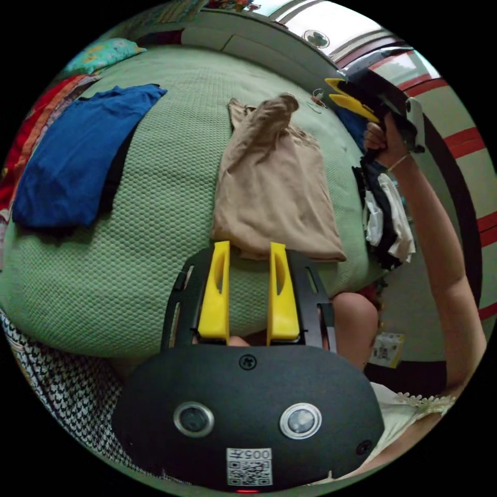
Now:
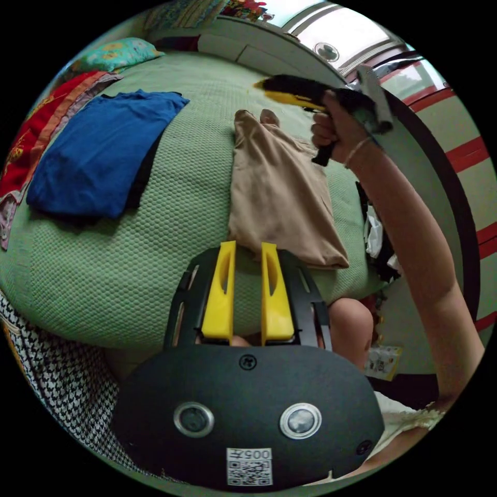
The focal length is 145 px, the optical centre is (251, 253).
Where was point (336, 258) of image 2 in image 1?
[336, 249]
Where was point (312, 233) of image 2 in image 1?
[307, 223]
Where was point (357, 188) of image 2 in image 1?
[353, 173]
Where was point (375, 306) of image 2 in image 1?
[376, 293]
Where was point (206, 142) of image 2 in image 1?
[183, 131]
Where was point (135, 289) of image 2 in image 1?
[116, 299]
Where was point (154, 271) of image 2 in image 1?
[132, 278]
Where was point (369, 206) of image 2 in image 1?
[367, 192]
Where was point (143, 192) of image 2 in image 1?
[116, 193]
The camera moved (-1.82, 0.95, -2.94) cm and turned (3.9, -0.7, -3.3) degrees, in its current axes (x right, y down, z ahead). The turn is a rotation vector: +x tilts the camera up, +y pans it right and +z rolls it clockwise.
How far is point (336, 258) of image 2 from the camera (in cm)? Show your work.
Same point in image 1: (336, 249)
Lens distortion: too large to triangulate
Depth ~ 31.7 cm
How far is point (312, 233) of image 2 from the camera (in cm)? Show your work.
Same point in image 1: (307, 223)
Lens distortion: small
With the camera's turn undone = (307, 223) rotated by (-3.9, 0.7, 3.3) degrees = (310, 236)
Parallax in y = 236 - 233 = 3 px, too small to triangulate
Depth ~ 31.7 cm
